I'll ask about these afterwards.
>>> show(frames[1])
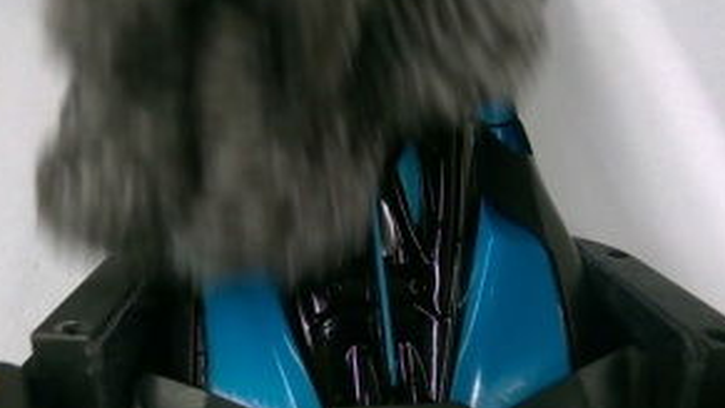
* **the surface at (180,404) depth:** 6.1 centimetres
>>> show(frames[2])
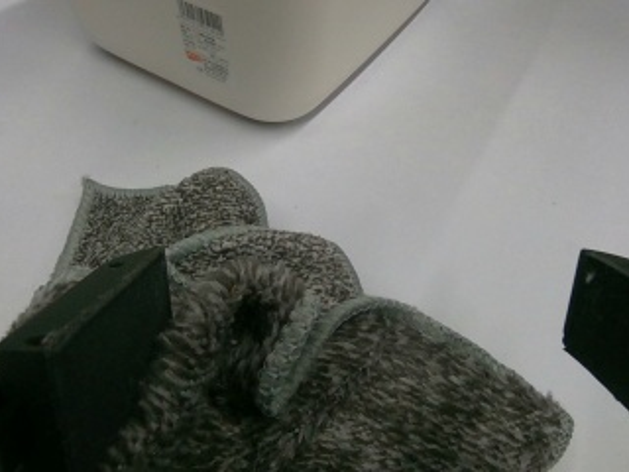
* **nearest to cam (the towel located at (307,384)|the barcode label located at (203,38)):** the towel
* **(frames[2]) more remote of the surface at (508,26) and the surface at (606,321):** the surface at (508,26)
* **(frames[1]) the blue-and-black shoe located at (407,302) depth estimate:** 7.2 centimetres
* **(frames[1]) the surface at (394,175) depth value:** 7.7 centimetres
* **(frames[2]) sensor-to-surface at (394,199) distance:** 21.6 centimetres
